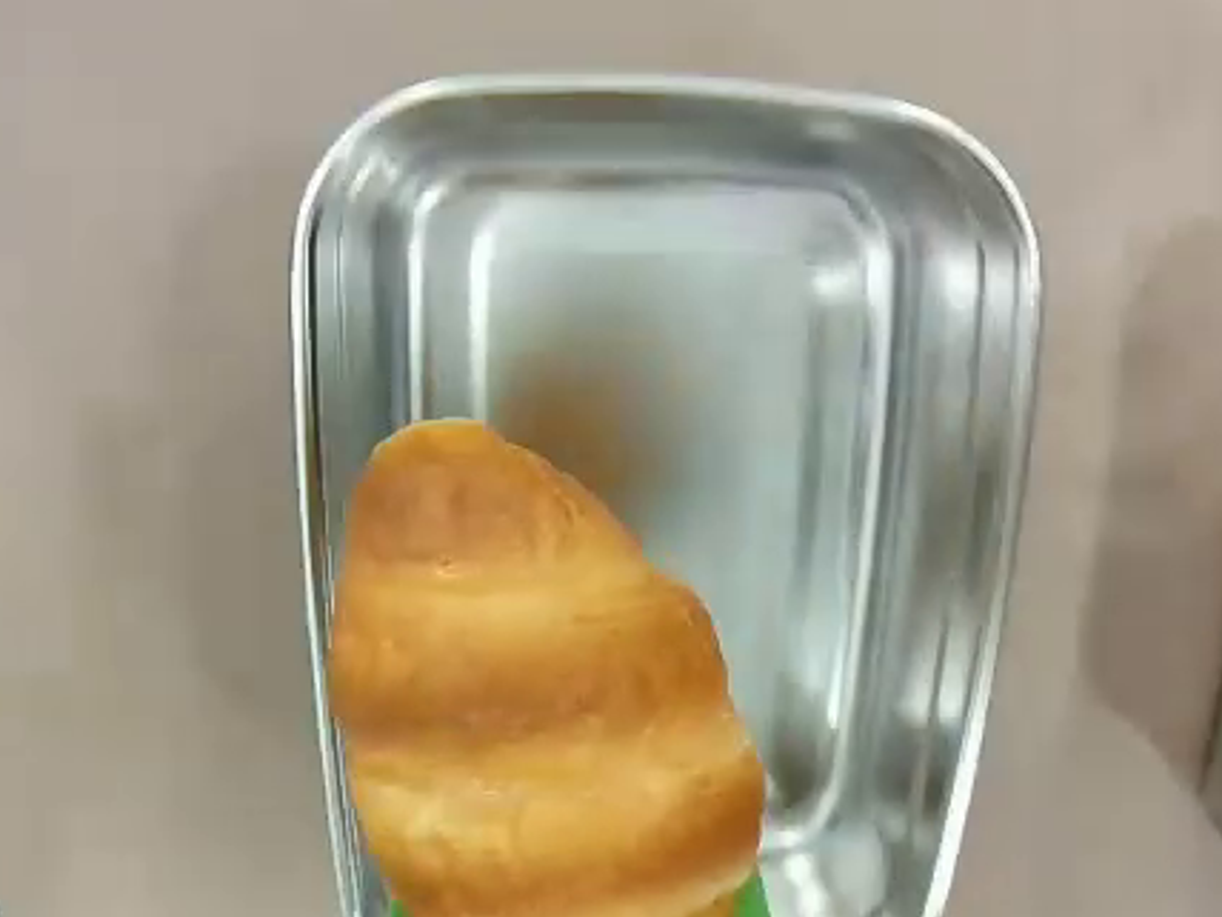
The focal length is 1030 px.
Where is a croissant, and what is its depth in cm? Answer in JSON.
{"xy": [552, 764], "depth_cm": 10.2}
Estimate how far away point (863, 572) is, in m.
0.233
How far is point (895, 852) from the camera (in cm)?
22.1
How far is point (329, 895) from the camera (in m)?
0.271
